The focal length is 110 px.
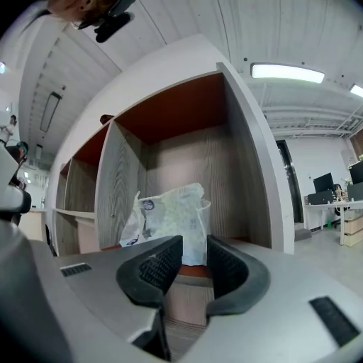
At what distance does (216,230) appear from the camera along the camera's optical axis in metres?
0.203

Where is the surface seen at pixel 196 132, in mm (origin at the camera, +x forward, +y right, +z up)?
(271, 39, 131)

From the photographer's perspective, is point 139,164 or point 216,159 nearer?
point 216,159

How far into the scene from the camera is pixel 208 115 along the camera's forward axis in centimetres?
21.8

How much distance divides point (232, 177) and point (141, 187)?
0.758ft

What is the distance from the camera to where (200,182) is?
0.788 ft

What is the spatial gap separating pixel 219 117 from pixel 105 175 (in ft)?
0.920

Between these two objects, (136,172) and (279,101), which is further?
(279,101)

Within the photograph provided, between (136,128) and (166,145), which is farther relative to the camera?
(166,145)

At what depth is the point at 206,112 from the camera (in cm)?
21.0

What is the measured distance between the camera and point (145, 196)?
0.295 meters

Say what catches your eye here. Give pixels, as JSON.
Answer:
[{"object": "pack", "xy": [168, 222]}]

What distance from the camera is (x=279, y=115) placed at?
1.689m

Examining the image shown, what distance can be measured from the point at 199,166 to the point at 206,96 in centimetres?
14.9

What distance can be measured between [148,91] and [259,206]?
2.244ft

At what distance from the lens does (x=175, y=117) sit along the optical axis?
22.8 centimetres

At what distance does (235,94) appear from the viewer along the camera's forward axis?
10.2 centimetres

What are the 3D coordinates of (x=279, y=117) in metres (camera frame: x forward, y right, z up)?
(1.729, 2.311, 1.567)
